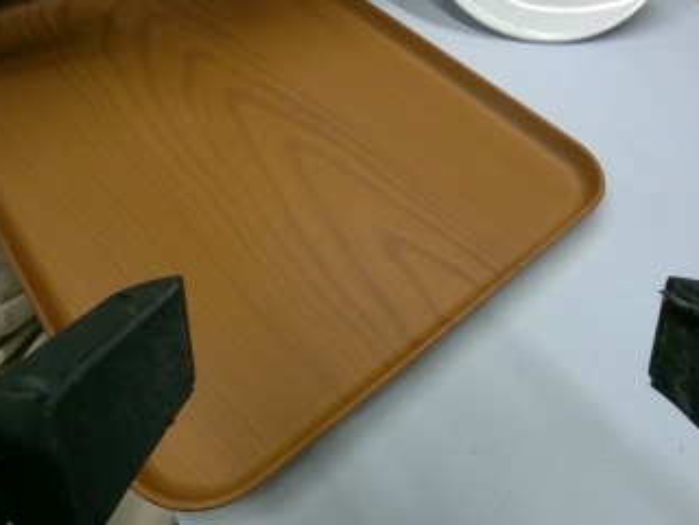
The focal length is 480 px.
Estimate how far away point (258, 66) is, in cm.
30.8
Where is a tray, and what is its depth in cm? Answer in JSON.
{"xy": [267, 187], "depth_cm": 25.0}
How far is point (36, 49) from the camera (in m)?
0.312
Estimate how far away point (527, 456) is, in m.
0.183
